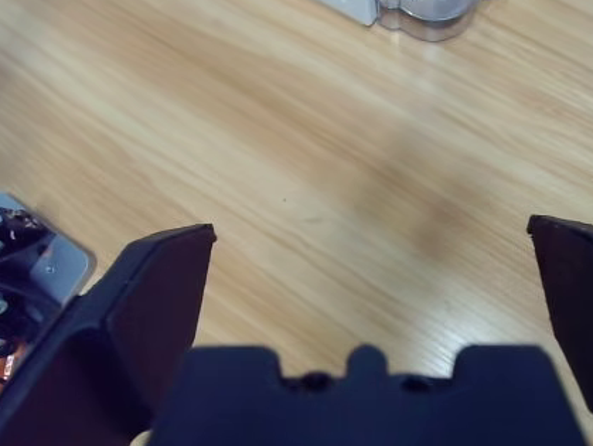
The spot at [44, 118] is more remote from the camera than the spot at [532, 310] by 13 cm.
The distance separating the spot at [44, 118] and the spot at [74, 234] is roughly 11 cm.
Depth-wise, the spot at [74, 234] exceeds the spot at [513, 319] by 10 cm.
Going straight from the spot at [445, 109] to the spot at [442, 57] covers 4 cm.
Measured point to point, the spot at [29, 259] and the spot at [513, 319] are 37 cm apart.
